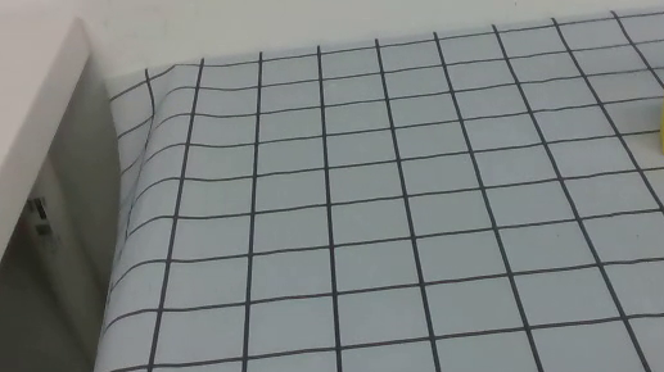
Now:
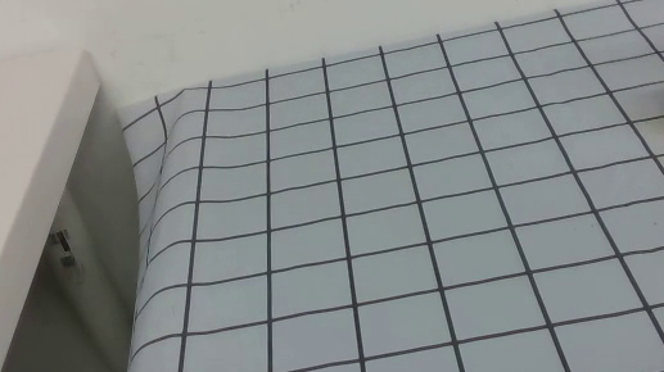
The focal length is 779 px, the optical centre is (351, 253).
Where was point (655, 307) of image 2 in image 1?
[632, 317]
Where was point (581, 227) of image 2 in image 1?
[564, 234]
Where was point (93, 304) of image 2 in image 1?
[65, 275]
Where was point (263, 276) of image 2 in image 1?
[244, 258]
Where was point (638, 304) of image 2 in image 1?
[616, 313]
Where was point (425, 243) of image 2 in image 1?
[409, 237]
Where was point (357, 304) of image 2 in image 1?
[337, 293]
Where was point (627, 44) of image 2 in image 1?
[621, 58]
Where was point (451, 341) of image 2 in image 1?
[428, 337]
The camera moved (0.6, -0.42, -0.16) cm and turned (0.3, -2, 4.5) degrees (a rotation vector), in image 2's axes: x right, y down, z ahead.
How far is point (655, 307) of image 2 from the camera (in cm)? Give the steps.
Match in image 1: (632, 317)
Lens distortion: small
With the camera's turn undone = (632, 317) rotated by (-0.3, 2, -4.5) degrees = (668, 298)
Shift in x = 668 - 655 = 13 px
Pixels from centre = 668 - 351 = 317 px
Depth = (focal length * move right - pixels from centre * move ahead) / shift = (779 * 0.6 - 317 * (-0.16)) / 13 = (467.4 - (-50.72)) / 13 = 518.12 / 13 = 39.9 cm
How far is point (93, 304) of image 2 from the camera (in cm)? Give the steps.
Match in image 1: (65, 275)
Lens distortion: small
With the camera's turn undone = (65, 275) rotated by (-0.3, 2, -4.5) degrees = (98, 300)
Shift in x = 98 - 93 = 5 px, too small to triangulate
Estimated depth: about 75.8 cm
